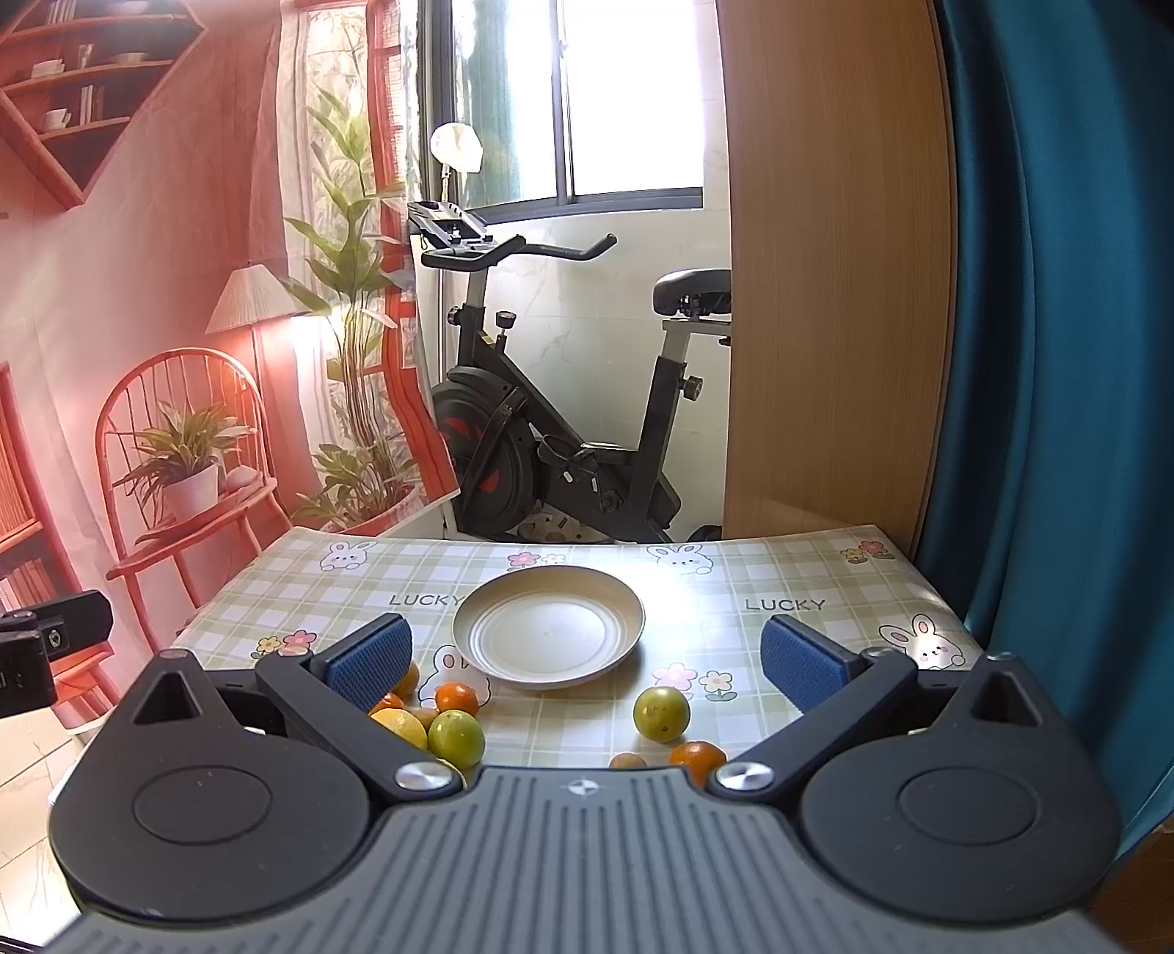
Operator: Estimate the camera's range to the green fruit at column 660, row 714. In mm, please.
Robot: Roughly 389 millimeters.
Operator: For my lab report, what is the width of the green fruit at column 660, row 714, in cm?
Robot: About 4.4 centimeters.
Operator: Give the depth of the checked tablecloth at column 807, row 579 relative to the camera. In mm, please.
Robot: 655 millimeters.
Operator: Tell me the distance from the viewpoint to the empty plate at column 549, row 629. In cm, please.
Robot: About 52.7 centimeters.
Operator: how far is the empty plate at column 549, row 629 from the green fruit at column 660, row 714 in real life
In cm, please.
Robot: Approximately 17.2 centimeters.
